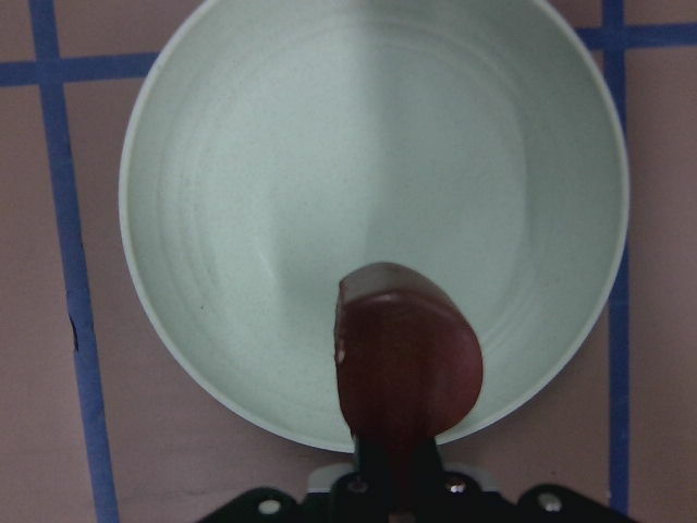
<question>What's the depth of point column 217, row 284 in this frame?</question>
<answer>21.7 cm</answer>
<question>What's the depth of point column 655, row 296 in this frame?</question>
<answer>23.3 cm</answer>
<question>What's the depth of point column 301, row 55 in this frame?</question>
<answer>20.5 cm</answer>
<question>What's the depth of point column 235, row 185 in this frame?</question>
<answer>21.4 cm</answer>
<question>What's the depth of point column 628, row 158 in this frame?</question>
<answer>22.6 cm</answer>
<question>What's the depth of point column 381, row 25 in this frame?</question>
<answer>20.1 cm</answer>
<question>How much distance separates the camera from point column 56, row 416?</question>
<answer>22.3 cm</answer>
<question>Length of the straight line joining point column 217, row 284 and point column 655, row 296?</question>
<answer>19.9 cm</answer>
